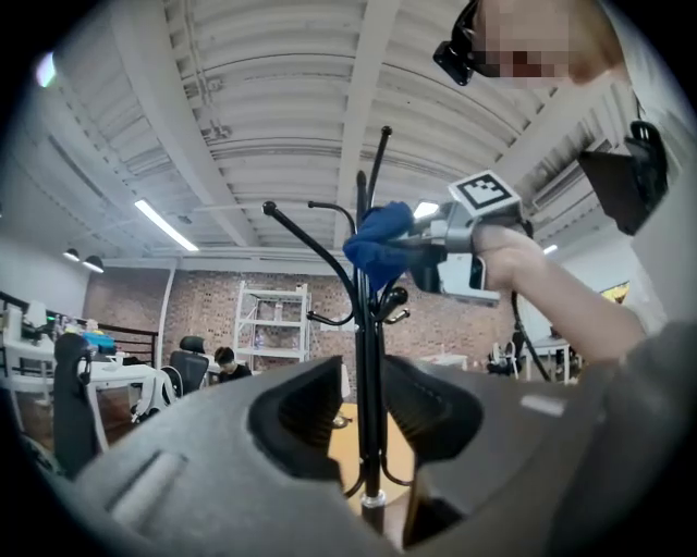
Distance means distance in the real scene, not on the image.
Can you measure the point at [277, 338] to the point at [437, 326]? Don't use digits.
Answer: Two hundred seventy-two centimetres.
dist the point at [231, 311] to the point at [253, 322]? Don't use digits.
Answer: Eighty-eight centimetres.
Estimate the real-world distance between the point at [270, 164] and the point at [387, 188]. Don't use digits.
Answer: One hundred twenty-six centimetres.
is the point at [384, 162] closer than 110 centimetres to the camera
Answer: No.
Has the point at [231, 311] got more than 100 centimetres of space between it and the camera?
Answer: Yes.
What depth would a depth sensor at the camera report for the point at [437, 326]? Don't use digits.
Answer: Two hundred seventy-three centimetres.
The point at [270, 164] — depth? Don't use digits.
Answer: One hundred thirty-five centimetres.
